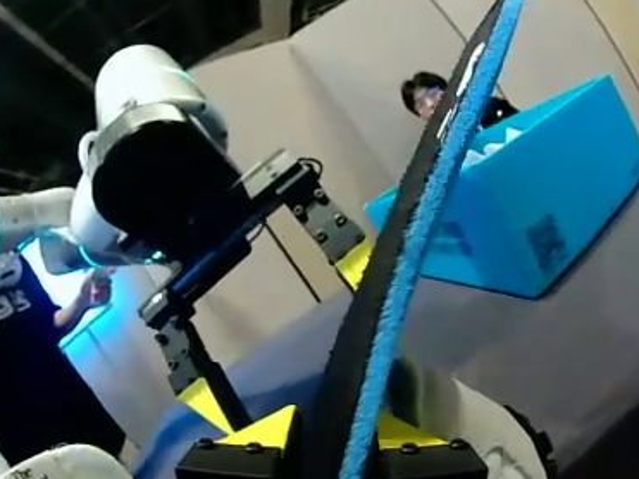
### Checking: how far is the spot at pixel (386, 200) from my camera right now?
0.52 metres

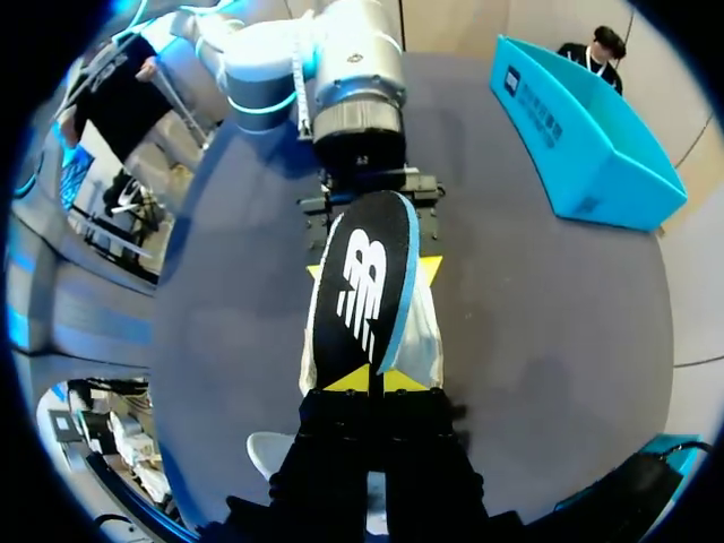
### Checking: how far is the spot at pixel (289, 161) from my camera right now?
0.32 metres

